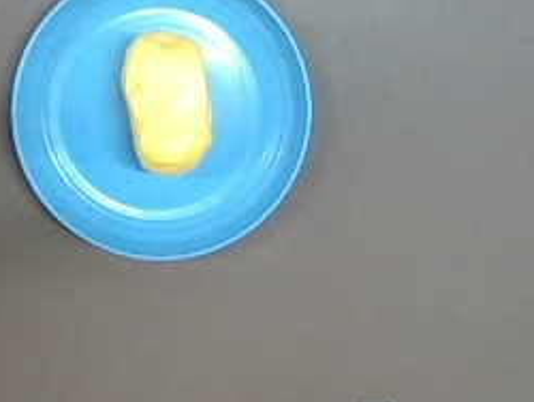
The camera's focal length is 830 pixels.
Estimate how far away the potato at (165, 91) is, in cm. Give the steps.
Real span ≈ 9.1 cm
Endpoints: (157, 33), (178, 175)
Span in the image = √((178 − 157)² + (175 − 33)²) = 144 px
Depth = focal length × real span / span in the image = 830 × 9.1 / 144 = 52.5 cm
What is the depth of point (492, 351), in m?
0.595
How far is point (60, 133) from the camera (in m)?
0.559
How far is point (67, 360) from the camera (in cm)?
58.2
